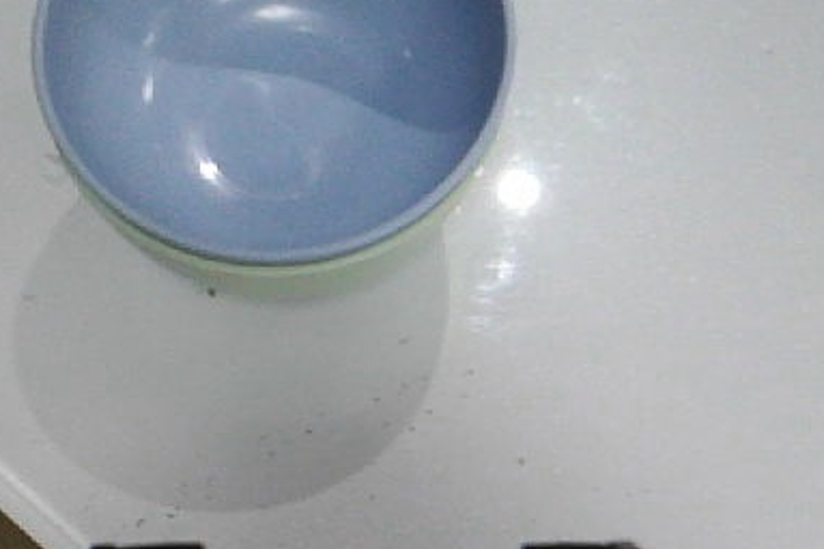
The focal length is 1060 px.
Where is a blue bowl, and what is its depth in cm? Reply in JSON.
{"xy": [272, 24], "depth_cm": 35.2}
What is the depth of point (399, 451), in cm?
32.6
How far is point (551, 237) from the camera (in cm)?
35.7
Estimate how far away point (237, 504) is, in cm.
31.9
